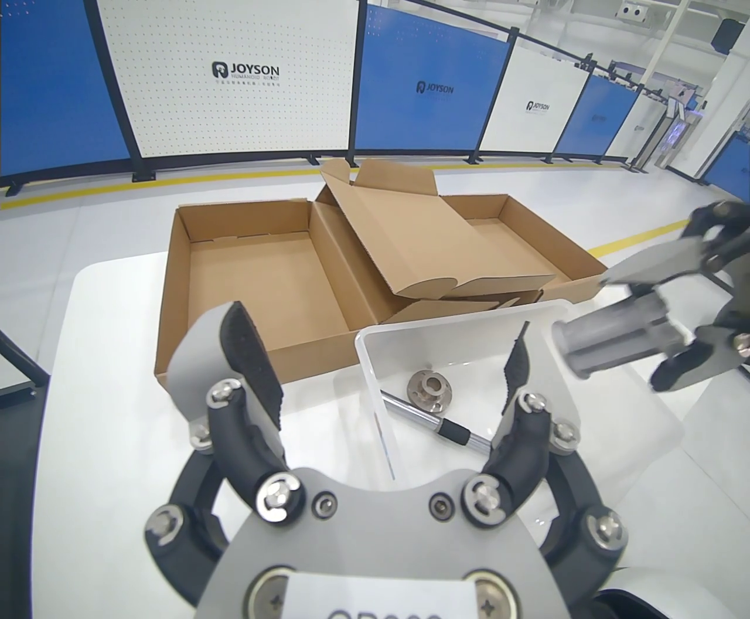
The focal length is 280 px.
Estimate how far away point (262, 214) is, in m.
0.51
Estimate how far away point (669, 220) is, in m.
2.74
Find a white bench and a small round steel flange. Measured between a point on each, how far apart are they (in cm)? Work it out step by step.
White bench: at (99, 381), depth ≈ 32.0 cm
Small round steel flange: at (432, 390), depth ≈ 34.4 cm
Gap in the image plane ≈ 40.4 cm
Depth gap = 34.4 − 32.0 = 2.4 cm
Total distance = √(gap in the image plane² + depth gap²) = √(40.4² + 2.4²) = 40.5 cm
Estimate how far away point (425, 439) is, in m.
0.32
